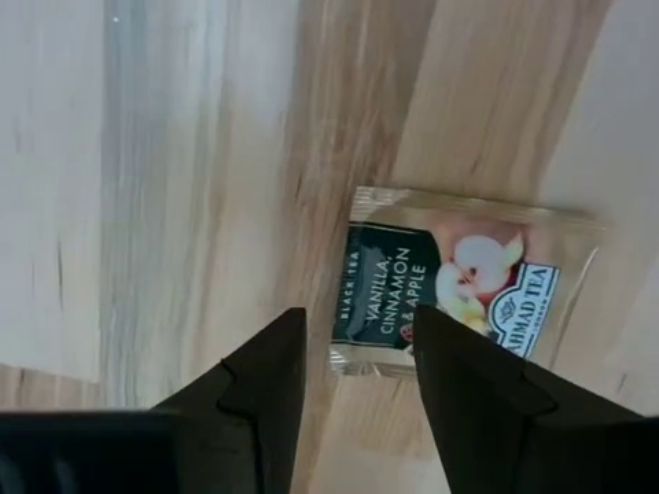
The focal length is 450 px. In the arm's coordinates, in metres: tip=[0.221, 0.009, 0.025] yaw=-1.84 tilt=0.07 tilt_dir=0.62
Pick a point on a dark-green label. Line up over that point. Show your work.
Dark-green label: pixel (391, 255)
Going straight down, the gripper lands at: (360, 279)
Error right in the image ≈ 0.009 m
Error up in the image ≈ 0.008 m
Image right, in the arm's axes = (cos(yaw), sin(yaw)) = (cos(-1.84), sin(-1.84)) = (-0.266, -0.964)
Image up, in the arm's axes = (-sin(yaw), cos(yaw)) = (0.964, -0.266)
Move = error right * image right + error up * image up = 0.009 * (-0.266, -0.964) + 0.008 * (0.964, -0.266) = (0.005, -0.011) m
Target = tip + move = (0.221, 0.009) + (0.005, -0.011) = (0.226, -0.002) m
Length of the move = sqrt(0.005^2 + (-0.011)^2) = 0.012 m
Lined up before moving (within 0.02 m)? 0.012 < 0.02, so yes
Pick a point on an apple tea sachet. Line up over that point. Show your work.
Apple tea sachet: pixel (479, 258)
Going straight down, the gripper lands at: (360, 279)
Error right in the image ≈ 0.036 m
Error up in the image ≈ 0.007 m
Image right, in the arm's axes = (cos(yaw), sin(yaw)) = (cos(-1.84), sin(-1.84)) = (-0.266, -0.964)
Image up, in the arm's axes = (-sin(yaw), cos(yaw)) = (0.964, -0.266)
Move = error right * image right + error up * image up = 0.036 * (-0.266, -0.964) + 0.007 * (0.964, -0.266) = (-0.003, -0.037) m
Target = tip + move = (0.221, 0.009) + (-0.003, -0.037) = (0.218, -0.028) m
Length of the move = sqrt((-0.003)^2 + (-0.037)^2) = 0.037 m
Lined up before moving (within 0.02 m)? 0.037 >= 0.02, so no
